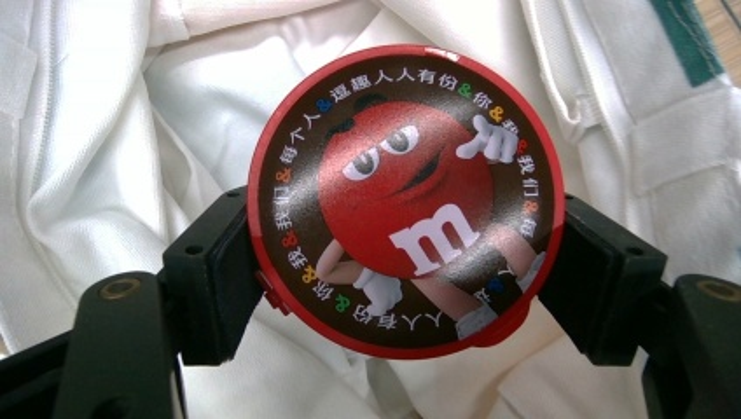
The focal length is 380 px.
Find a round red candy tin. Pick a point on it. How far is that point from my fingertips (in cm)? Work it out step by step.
Where the fingertips would meet: at (404, 216), depth ≈ 11.2 cm
Round red candy tin: at (404, 189), depth ≈ 8.3 cm
Forward = object depth - fingertip depth = 8.3 - 11.2 = -2.9 cm
Right of the fingertips ≈ -0.2 cm
Down from the fingertips ≈ -0.6 cm
Total distance = √(forward² + right² + down²) = √((-2.9)² + (-0.2)² + (-0.6)²) = 3.0 cm
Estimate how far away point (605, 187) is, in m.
0.136
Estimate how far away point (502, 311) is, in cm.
8.1
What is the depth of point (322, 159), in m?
0.083
